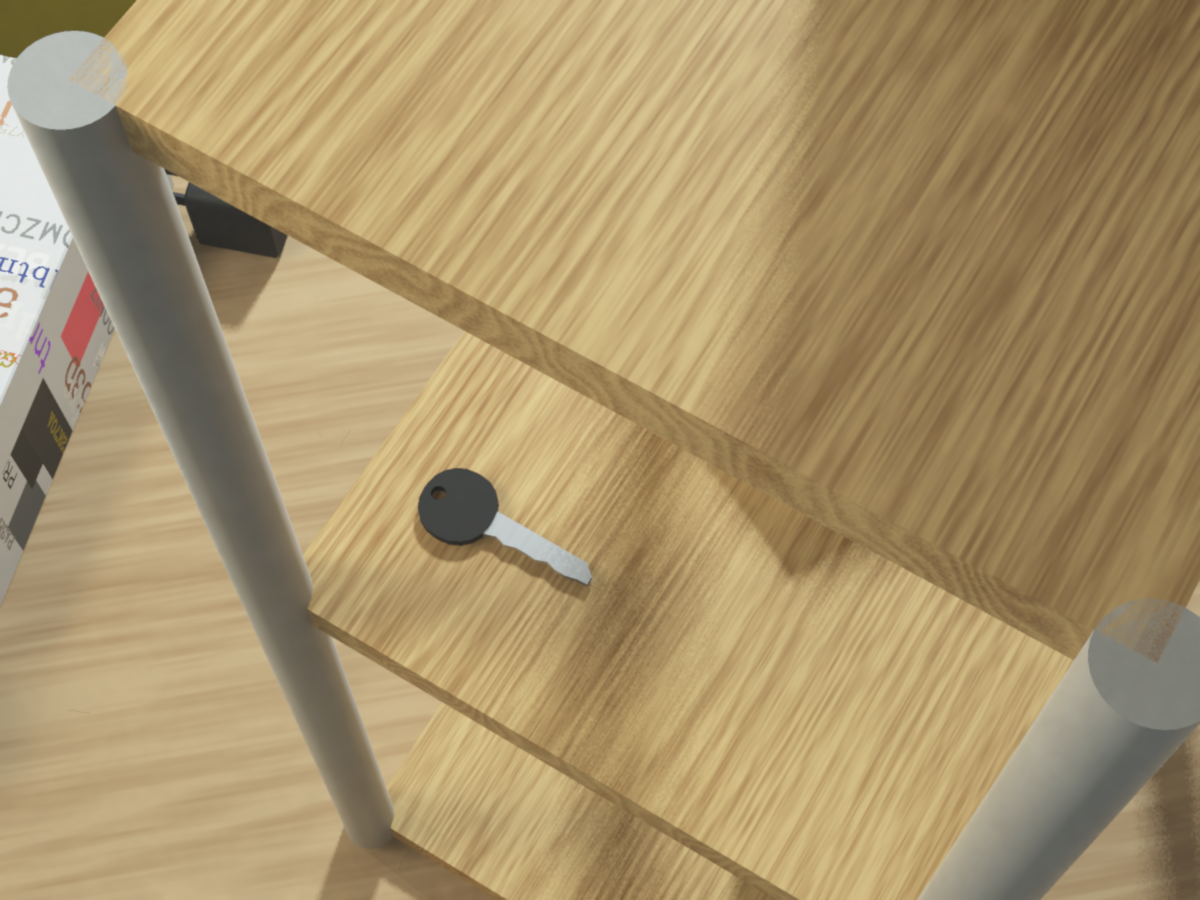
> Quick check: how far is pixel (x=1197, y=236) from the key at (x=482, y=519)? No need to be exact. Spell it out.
twenty-five centimetres
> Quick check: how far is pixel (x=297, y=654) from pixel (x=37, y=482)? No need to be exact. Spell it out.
twenty-seven centimetres
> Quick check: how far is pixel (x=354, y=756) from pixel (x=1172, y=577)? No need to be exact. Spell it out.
thirty-eight centimetres
